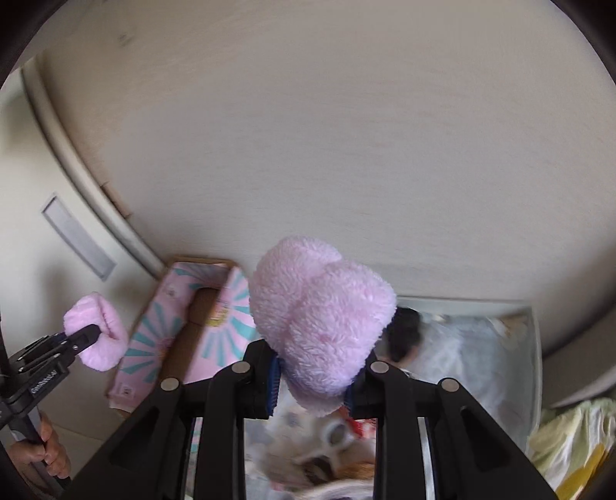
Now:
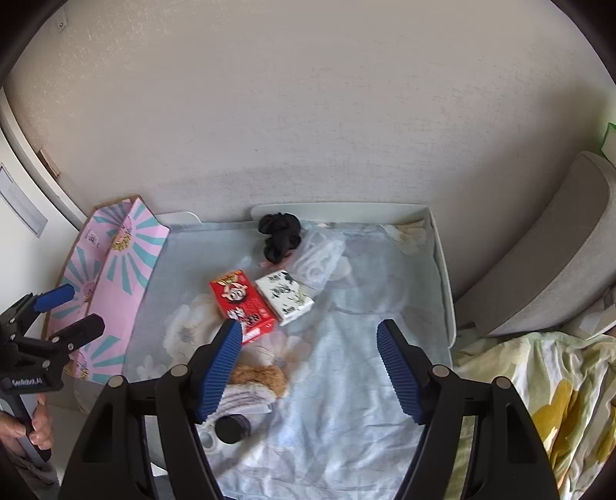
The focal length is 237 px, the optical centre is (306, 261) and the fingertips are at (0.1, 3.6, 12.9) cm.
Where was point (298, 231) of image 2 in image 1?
[417, 325]
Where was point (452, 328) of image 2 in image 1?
[535, 420]
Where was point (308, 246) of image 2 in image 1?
[427, 344]
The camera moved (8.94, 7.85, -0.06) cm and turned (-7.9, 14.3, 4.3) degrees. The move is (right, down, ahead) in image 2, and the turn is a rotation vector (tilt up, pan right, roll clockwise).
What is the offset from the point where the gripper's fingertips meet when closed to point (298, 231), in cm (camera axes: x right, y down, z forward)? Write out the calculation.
Match in image 1: (417, 325)
Lens distortion: too large to triangulate
Depth ≈ 31.7 cm
Right of the camera = (x − centre x) × depth ÷ focal length = (298 − 306) × 31.7 ÷ 237 = -1.1 cm
Down from the camera = (y − centre y) × depth ÷ focal length = (231 − 261) × 31.7 ÷ 237 = -4.0 cm
Offset = (right, down, depth) − fingertips = (-1.1, -4.0, 31.7) − (0.1, 3.6, 12.9) = (-1.2, -7.6, 18.8) cm
If I closed now, would that point be between the fingertips? no
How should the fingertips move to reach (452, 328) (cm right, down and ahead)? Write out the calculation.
Match in image 1: (535, 420)
Lens distortion: too large to triangulate
Depth ≈ 21.3 cm
Right of the camera ≈ 15.7 cm
Down from the camera ≈ 7.3 cm
Offset = (right, down, depth) − fingertips = (15.7, 7.3, 21.3) − (0.1, 3.6, 12.9) = (15.6, 3.7, 8.4) cm
If I closed now, would that point be between the fingertips? no
